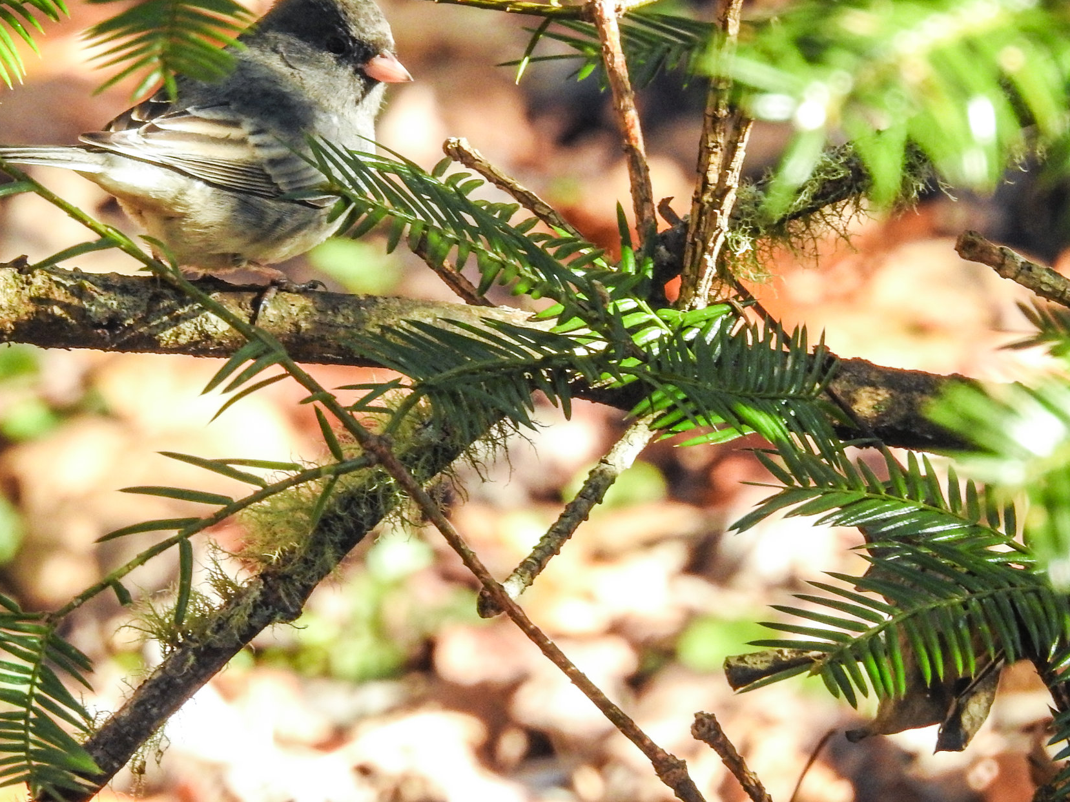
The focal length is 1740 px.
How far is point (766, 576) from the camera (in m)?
0.61
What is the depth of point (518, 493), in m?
0.67
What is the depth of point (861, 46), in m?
0.20
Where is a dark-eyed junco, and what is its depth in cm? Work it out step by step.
Pixel: (248, 132)
Edge pixels: (132, 219), (387, 26)
Size in the image = √((387 − 132)² + (219 − 26)²) = 320 px
True size ≈ 10.2 cm
Depth = focal length × true size / size in the image = 1740 × 10.2 / 320 = 55.5 cm
